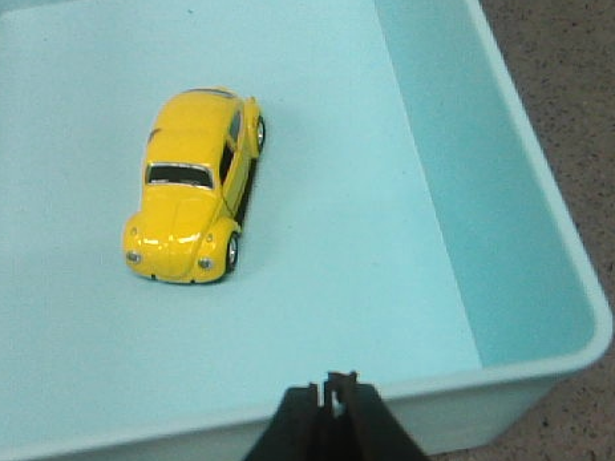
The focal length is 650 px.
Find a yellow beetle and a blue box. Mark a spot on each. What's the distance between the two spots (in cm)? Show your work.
Yellow beetle: at (193, 187), depth ≈ 27.9 cm
Blue box: at (527, 373), depth ≈ 15.6 cm
Difference in the image plane ≈ 12.2 cm
Depth difference = 27.9 - 15.6 = 12.3 cm
Total distance = sqrt(difference in the image plane^2 + depth difference^2) = sqrt(12.2^2 + 12.3^2) = 17.3 cm
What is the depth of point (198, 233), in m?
0.275
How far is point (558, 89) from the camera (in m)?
0.338
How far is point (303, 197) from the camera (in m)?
0.313
